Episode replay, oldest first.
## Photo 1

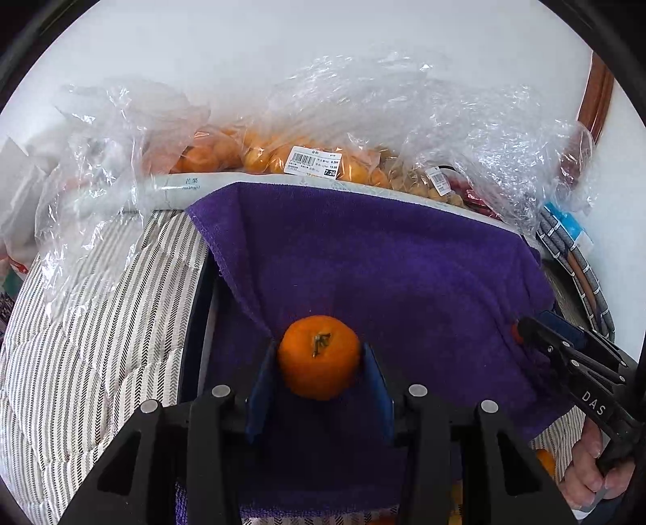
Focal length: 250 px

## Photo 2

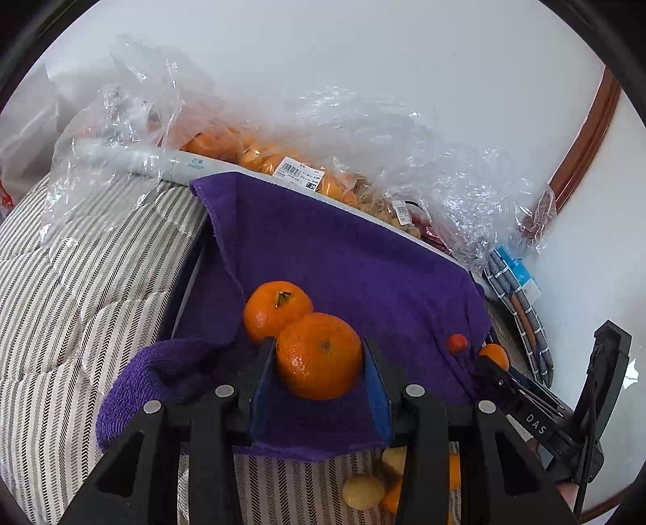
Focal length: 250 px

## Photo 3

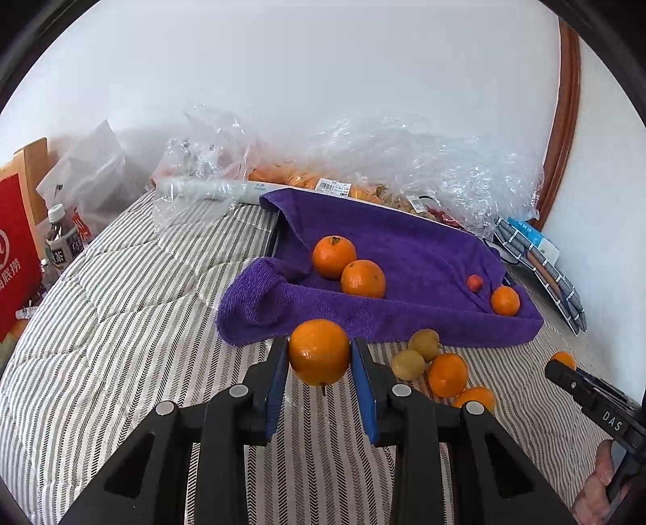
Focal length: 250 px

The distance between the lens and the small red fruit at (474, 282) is 10.5 inches.
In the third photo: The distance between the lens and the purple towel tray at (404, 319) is 7.1 inches.
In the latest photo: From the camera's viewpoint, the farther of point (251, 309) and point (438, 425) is point (251, 309).
